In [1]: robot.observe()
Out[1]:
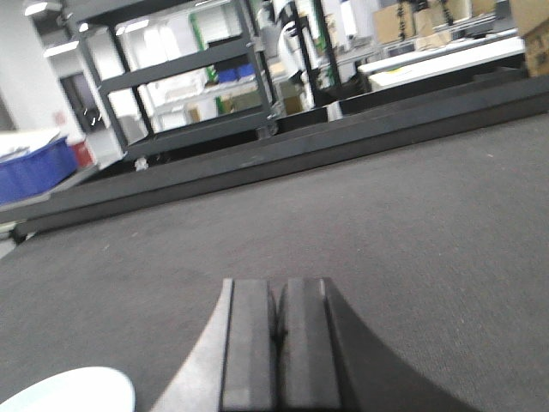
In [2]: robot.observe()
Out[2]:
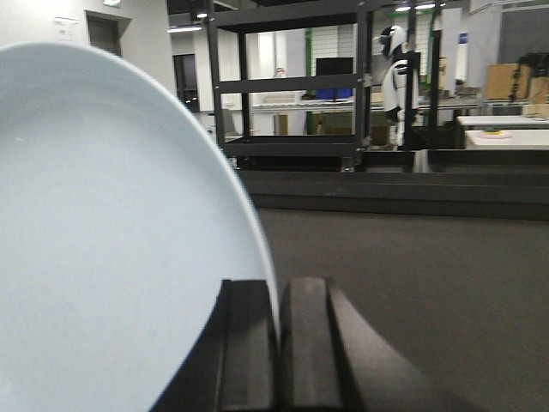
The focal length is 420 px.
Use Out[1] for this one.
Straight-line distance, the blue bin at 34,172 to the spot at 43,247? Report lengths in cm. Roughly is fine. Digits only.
82
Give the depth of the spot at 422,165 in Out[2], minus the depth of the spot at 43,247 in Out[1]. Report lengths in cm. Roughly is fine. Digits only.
77
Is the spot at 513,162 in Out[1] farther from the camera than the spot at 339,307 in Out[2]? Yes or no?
yes
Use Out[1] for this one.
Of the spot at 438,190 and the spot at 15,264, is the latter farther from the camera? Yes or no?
yes
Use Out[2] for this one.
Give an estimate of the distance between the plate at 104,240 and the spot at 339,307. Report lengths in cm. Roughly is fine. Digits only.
10
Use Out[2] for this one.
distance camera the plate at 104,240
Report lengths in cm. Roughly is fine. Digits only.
16
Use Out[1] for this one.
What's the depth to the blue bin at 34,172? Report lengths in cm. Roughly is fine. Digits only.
169
